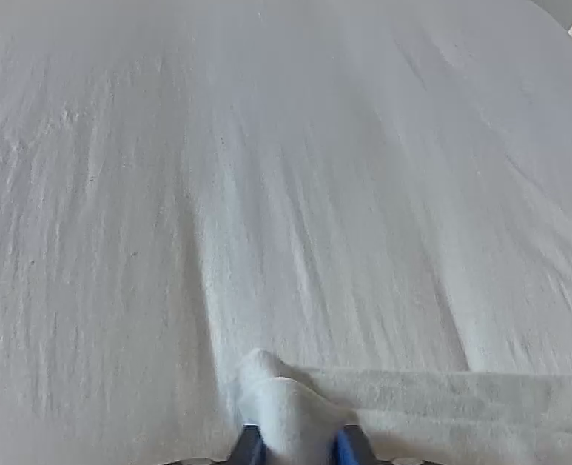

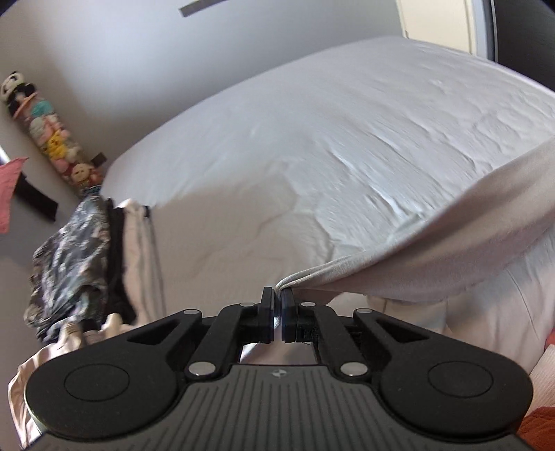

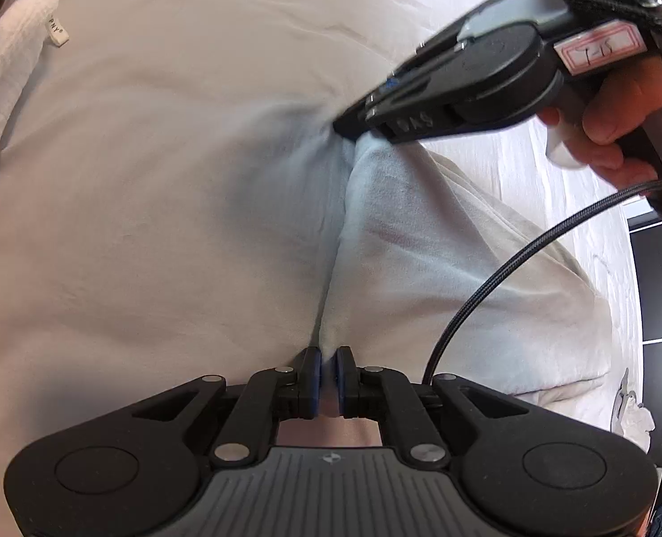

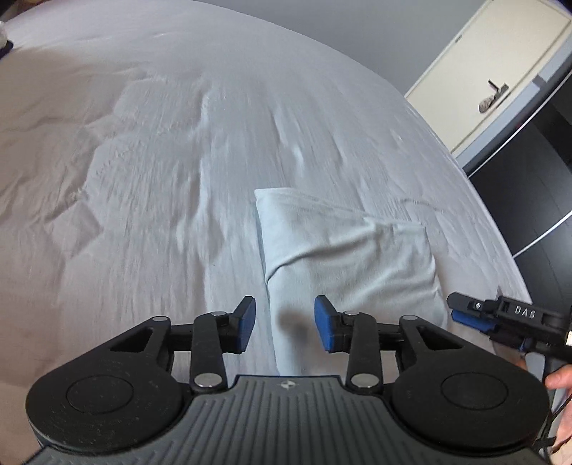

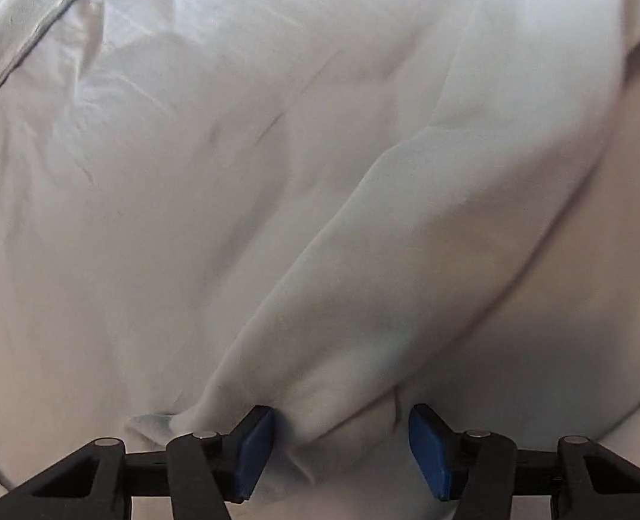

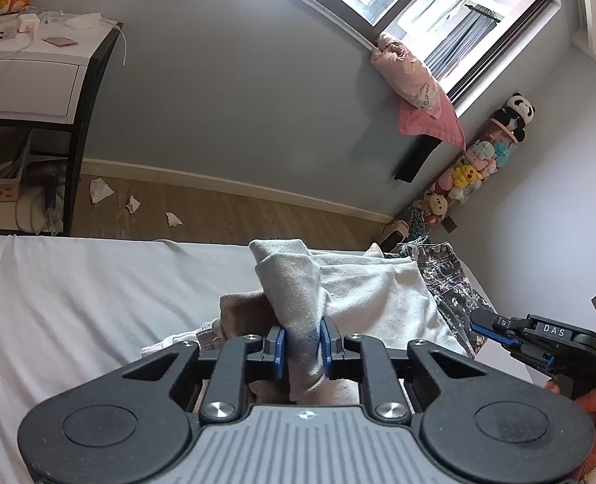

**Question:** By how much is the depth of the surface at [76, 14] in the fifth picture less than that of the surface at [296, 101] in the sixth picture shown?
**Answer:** 90.6 cm.

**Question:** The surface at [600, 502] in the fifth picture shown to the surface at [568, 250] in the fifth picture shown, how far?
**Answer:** About 10.8 cm.

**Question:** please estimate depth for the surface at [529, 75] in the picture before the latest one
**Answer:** About 14.1 cm.

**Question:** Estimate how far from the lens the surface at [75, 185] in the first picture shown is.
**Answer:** About 18.9 cm.

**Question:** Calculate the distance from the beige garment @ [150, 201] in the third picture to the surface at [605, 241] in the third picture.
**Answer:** About 74.3 cm.

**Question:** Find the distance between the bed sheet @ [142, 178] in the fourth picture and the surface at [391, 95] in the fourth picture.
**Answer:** About 101.4 cm.

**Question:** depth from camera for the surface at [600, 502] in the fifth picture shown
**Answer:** About 5.6 cm.

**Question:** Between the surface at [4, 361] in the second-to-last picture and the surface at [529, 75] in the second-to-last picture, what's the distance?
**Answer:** About 27.4 cm.

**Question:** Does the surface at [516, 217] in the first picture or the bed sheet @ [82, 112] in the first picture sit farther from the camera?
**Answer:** The surface at [516, 217] in the first picture.

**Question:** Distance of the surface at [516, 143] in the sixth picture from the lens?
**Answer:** About 153.3 cm.

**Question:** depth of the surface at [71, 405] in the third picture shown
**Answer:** About 10.0 cm.

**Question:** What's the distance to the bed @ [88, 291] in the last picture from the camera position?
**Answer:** About 28.4 cm.

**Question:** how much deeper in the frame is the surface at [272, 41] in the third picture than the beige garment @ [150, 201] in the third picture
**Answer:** About 4.8 cm.

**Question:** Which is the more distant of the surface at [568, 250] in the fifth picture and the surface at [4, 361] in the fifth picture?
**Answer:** The surface at [4, 361] in the fifth picture.

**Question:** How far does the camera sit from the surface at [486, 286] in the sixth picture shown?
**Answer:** About 177.3 cm.

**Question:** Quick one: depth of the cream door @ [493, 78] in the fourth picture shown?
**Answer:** About 126.6 cm.

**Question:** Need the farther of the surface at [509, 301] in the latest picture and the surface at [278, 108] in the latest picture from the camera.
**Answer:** The surface at [509, 301] in the latest picture.

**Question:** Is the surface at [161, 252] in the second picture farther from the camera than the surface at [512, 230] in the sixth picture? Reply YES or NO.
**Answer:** NO.

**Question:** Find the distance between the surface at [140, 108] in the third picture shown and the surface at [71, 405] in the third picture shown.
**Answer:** About 14.4 cm.

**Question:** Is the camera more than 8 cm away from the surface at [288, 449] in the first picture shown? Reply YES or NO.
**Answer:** YES.

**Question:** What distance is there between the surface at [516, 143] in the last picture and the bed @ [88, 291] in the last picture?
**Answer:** About 227.0 cm.

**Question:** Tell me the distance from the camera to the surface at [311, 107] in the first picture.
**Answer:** About 28.9 cm.

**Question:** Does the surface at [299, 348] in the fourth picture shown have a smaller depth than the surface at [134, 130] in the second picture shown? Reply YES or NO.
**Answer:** YES.

